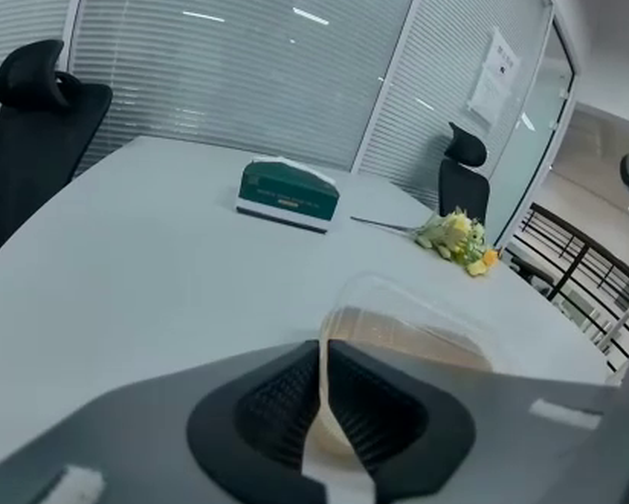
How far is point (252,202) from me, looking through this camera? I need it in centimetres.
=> Approximately 35.0 centimetres
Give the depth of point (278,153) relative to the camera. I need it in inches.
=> Approximately 30.7 inches
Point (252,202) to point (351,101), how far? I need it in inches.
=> Approximately 26.1 inches
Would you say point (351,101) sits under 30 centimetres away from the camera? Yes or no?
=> No
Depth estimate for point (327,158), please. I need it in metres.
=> Approximately 0.856 metres
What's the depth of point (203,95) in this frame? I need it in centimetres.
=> Approximately 57.9 centimetres
